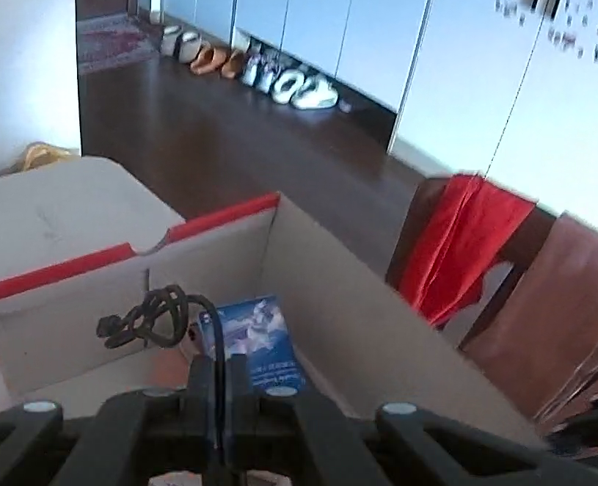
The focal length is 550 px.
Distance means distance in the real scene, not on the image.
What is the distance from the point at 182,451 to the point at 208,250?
0.869 ft

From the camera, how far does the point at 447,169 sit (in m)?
1.983

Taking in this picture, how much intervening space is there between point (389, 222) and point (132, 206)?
4.592ft

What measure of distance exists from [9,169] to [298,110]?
1357mm

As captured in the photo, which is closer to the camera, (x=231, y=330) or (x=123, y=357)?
(x=231, y=330)

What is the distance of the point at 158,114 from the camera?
6.863 ft

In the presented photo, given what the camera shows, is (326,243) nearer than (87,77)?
Yes

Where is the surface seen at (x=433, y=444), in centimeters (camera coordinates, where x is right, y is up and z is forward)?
(2.3, -3.3, 8.3)

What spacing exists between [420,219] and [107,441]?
1.891 feet

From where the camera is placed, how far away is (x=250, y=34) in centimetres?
244.2

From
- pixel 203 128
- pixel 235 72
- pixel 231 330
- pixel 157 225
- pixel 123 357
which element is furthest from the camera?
pixel 235 72

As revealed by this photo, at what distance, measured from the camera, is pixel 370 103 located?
2.335m

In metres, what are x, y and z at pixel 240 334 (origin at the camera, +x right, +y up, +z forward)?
(-0.035, -0.056, 0.330)

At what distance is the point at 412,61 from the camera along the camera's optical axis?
1905 mm

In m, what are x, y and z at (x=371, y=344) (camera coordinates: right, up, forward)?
(0.046, -0.063, 0.337)

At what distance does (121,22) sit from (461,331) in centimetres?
272.9

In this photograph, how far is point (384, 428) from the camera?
9.1cm

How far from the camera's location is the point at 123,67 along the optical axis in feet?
7.837

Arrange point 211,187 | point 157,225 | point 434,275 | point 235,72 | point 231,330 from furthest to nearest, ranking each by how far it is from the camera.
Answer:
point 235,72
point 211,187
point 434,275
point 157,225
point 231,330

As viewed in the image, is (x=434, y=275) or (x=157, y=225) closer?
(x=157, y=225)

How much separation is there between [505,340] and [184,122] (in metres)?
1.733

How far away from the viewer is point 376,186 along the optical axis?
6.457 feet

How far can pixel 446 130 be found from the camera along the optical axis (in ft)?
6.303
